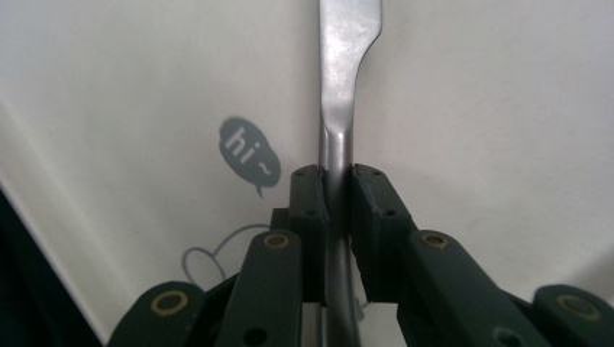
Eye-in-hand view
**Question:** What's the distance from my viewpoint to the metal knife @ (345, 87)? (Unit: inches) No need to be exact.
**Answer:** 4 in

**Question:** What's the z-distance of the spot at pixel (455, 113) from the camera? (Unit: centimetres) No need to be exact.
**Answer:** 12 cm

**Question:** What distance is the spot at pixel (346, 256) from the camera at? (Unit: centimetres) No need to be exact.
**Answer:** 9 cm

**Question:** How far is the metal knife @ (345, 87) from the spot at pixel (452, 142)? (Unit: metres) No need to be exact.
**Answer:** 0.05 m

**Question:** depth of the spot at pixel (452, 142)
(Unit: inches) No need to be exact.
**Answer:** 5 in

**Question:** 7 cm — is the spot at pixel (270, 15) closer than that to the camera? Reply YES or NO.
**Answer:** NO

